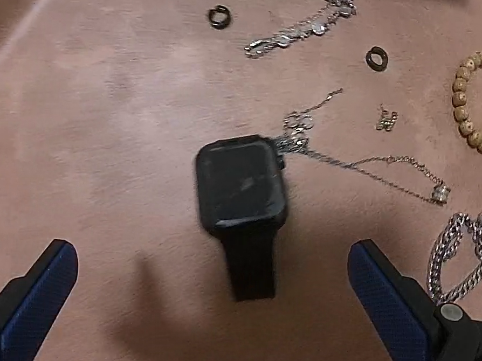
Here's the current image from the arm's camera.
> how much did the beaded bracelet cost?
i can't tell what it cost just from a photo.
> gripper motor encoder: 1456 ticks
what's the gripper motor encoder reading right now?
1456 ticks
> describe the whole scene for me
a bunch of jewelry and accessories is spread out on a pinkish-brown surface. a dark watch sits near the middle, with chains, rings and a beaded bracelet mostly above it and to the right. the two blue and black gripper fingers poke in at the lower corners.
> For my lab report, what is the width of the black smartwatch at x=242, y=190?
3.3 centimetres.
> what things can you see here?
there's a black smartwatch, two dark rings, some silver chains and necklaces, a small shiny trinket, a beaded bracelet and parts of a gripper.
